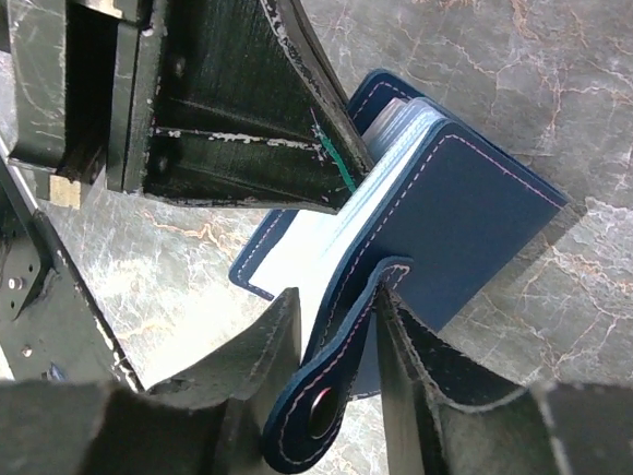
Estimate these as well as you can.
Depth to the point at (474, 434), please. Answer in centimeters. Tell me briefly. 4.5 centimetres, roughly.
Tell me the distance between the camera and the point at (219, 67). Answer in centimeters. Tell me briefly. That's 12.6 centimetres.
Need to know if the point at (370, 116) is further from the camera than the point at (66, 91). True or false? true
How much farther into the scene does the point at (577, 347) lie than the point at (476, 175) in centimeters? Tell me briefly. 2.4 centimetres.
